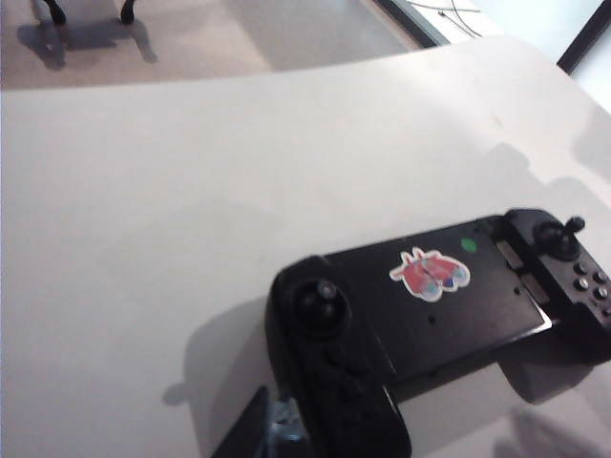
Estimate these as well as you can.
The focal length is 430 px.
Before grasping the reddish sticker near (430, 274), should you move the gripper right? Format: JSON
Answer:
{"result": true}
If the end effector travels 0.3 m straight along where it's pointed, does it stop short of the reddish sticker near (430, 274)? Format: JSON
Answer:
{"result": false}
